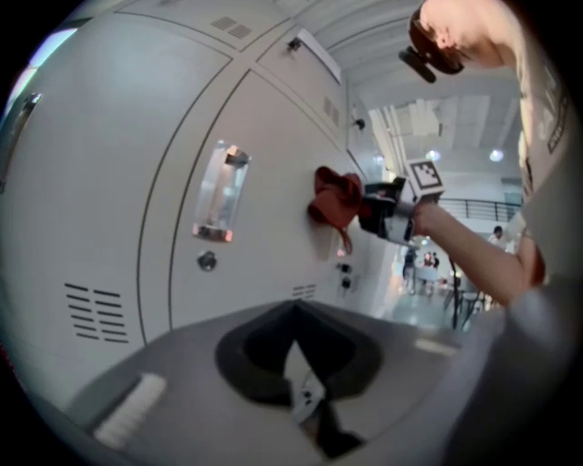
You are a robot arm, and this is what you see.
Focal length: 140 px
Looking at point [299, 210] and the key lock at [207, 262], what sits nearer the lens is the key lock at [207, 262].
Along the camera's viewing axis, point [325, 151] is 26.3 centimetres out.
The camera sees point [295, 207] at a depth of 21.4 centimetres.
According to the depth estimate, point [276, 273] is 19.7 centimetres from the camera.
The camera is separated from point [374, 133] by 336.7 centimetres.
